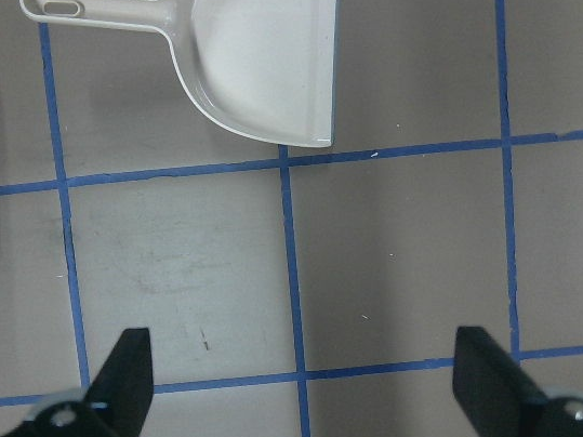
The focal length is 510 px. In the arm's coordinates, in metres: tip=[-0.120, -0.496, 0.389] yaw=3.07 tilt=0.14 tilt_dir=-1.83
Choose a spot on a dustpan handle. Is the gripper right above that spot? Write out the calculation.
Dustpan handle: at (50, 4)
Going straight down, the gripper lands at: (277, 221)
Offset right in the image ≈ -0.202 m
Offset up in the image ≈ 0.205 m
Image right, in the arm's axes = (cos(yaw), sin(yaw)) = (cos(3.07), sin(3.07)) = (-0.997, 0.072)
Image up, in the arm's axes = (-sin(yaw), cos(yaw)) = (-0.072, -0.997)
Move = offset right × image right + offset up × image up = -0.202 × (-0.997, 0.072) + 0.205 × (-0.072, -0.997) = (0.187, -0.219) m
Goal = tip + move = (-0.120, -0.496) + (0.187, -0.219) = (0.067, -0.715) m
Distance to move = √(0.187² + (-0.219)²) = 0.288 m
Lined up (within 0.02 m)? 0.288 ≥ 0.02, so no
